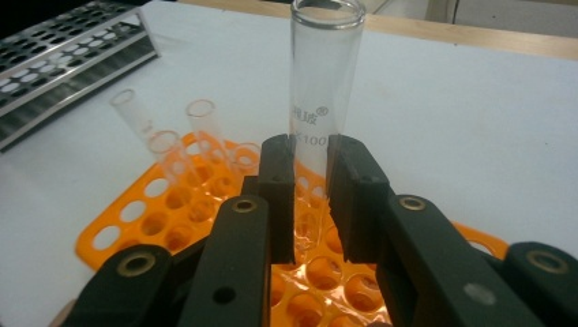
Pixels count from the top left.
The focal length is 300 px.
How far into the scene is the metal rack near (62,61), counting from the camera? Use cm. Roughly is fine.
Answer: The depth is 37 centimetres.
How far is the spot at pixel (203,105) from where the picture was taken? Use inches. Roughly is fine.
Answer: Its depth is about 6 inches.
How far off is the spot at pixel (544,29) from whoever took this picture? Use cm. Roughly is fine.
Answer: The camera is 168 centimetres from the spot at pixel (544,29).
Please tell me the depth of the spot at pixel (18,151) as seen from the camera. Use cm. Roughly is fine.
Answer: Approximately 34 centimetres.
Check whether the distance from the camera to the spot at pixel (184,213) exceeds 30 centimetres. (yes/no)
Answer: no
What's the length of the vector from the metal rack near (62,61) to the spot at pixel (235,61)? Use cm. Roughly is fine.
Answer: Around 21 centimetres.
